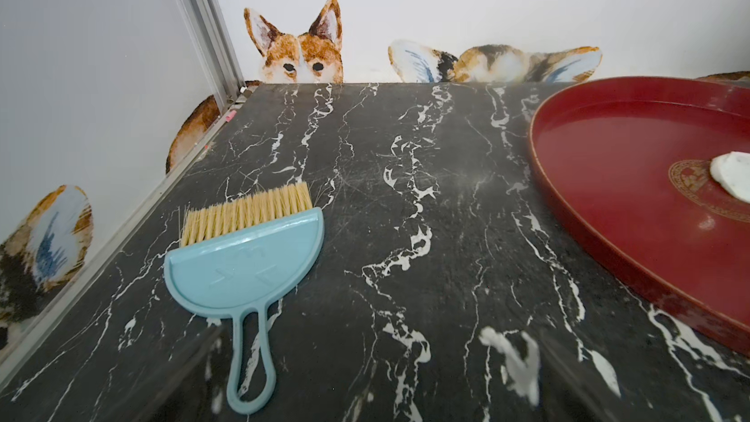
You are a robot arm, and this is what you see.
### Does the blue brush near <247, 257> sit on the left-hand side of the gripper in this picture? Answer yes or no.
yes

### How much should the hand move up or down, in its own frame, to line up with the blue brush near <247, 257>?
down: 65 millimeters

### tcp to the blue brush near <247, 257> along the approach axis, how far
109 millimeters

